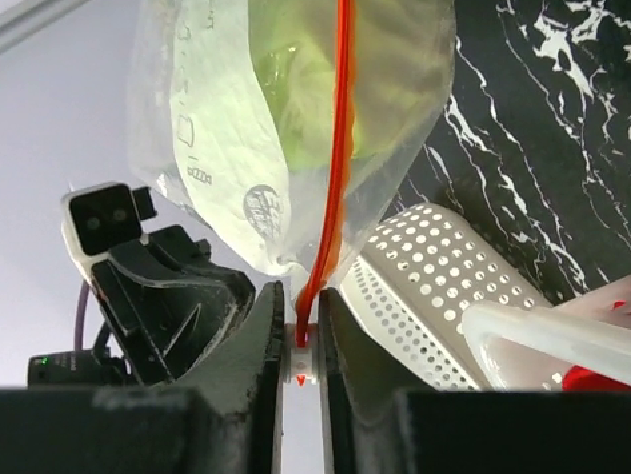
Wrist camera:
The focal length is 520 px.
Relative to the camera, point (20,172) sits at a depth of 0.652 m.
The direct distance between point (59,338) and point (7,274) works out to 0.109 m.
Of point (59,338) and point (255,27), the one sitting further away is point (59,338).
distance from point (619,99) to point (20,172) is roughly 0.666 m
